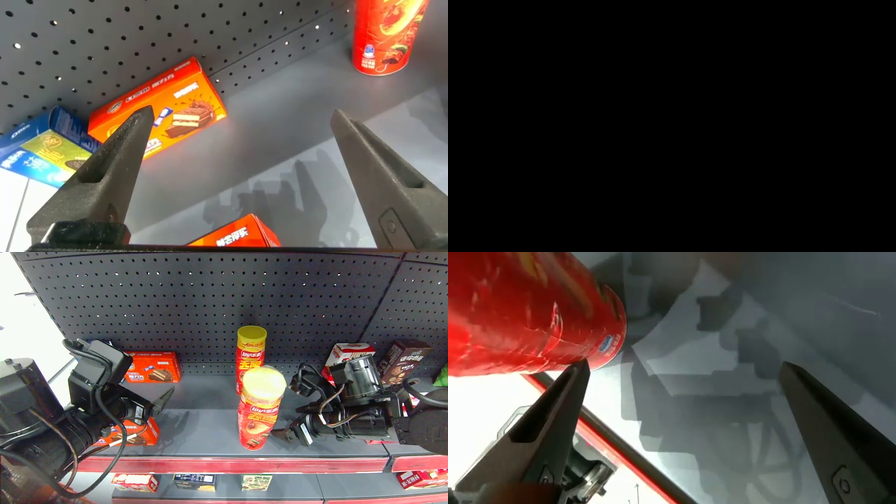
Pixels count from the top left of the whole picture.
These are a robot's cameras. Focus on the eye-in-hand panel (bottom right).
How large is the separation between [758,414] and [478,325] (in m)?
0.180

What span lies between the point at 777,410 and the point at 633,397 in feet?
0.367

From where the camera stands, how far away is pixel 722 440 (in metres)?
0.191

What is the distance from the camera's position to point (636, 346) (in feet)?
0.640

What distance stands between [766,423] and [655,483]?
0.315 feet

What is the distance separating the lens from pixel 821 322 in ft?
0.651

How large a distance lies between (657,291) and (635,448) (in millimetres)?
124

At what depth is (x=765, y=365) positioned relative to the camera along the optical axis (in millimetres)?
196

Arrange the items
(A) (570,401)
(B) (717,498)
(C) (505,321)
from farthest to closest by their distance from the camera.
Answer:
(B) (717,498) → (A) (570,401) → (C) (505,321)

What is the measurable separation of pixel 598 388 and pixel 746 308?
134mm

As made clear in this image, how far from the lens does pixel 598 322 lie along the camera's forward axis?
132 mm

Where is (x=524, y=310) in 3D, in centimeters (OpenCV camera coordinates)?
(-4.5, -2.1, 7.5)

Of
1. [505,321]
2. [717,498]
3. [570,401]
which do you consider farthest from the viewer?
[717,498]

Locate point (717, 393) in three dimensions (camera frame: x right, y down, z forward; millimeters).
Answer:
(36, 12, 193)

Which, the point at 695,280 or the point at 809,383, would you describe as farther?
the point at 695,280

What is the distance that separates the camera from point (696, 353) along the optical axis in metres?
0.195

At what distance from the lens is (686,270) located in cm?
20.0

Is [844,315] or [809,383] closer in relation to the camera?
[809,383]

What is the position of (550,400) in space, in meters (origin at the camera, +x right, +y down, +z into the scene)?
(-0.047, 0.009, 0.095)

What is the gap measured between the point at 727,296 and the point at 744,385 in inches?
2.85

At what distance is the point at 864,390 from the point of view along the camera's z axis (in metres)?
0.195

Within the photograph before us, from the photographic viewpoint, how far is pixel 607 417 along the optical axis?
0.627ft

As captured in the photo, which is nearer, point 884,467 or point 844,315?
point 884,467
